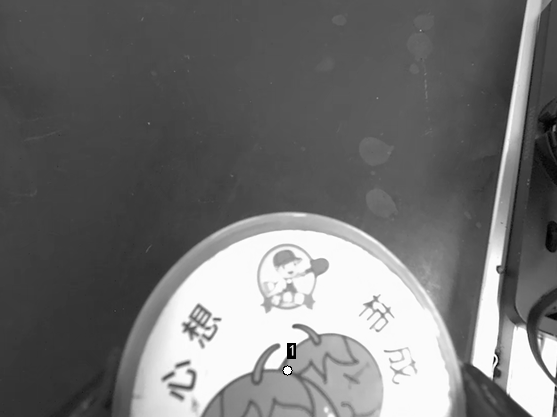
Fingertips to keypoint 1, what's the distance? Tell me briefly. That's about 0.017 metres.
